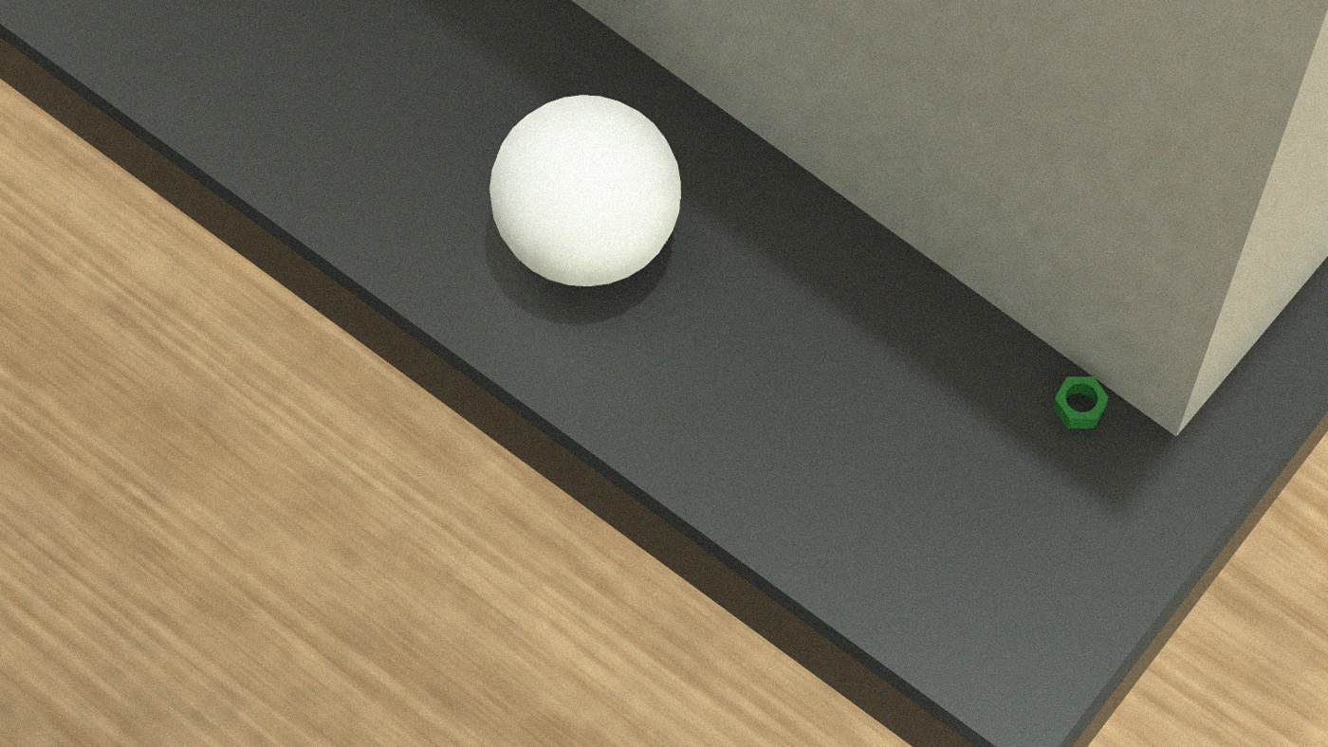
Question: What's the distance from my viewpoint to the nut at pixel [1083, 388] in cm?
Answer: About 63.3 centimetres

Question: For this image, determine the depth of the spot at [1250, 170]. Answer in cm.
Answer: About 53.1 centimetres

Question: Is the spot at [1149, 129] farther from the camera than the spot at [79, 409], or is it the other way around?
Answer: The spot at [79, 409]

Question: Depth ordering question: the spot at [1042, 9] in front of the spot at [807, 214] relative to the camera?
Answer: Yes

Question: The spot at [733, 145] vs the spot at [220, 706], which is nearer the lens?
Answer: The spot at [733, 145]

